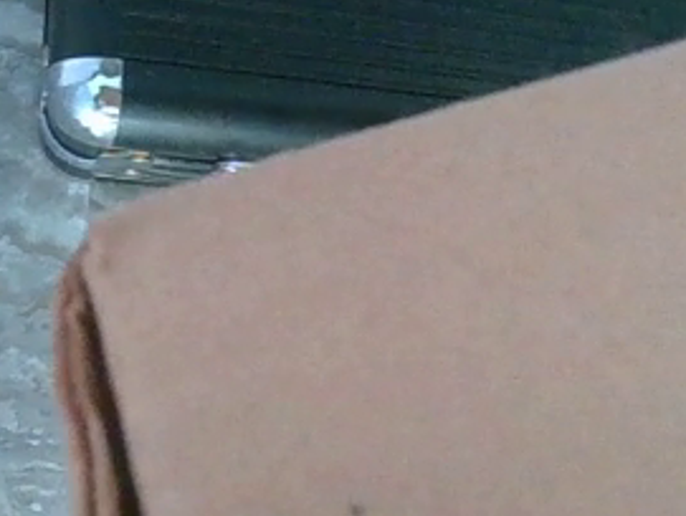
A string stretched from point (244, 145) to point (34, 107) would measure 7.7 centimeters.
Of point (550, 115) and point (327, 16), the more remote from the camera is point (327, 16).
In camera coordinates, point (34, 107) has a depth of 26.3 centimeters.
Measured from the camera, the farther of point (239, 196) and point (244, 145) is point (244, 145).
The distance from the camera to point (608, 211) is 6.4 centimeters.
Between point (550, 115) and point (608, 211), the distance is 0.9 centimeters.
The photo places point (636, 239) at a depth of 6.3 centimeters.
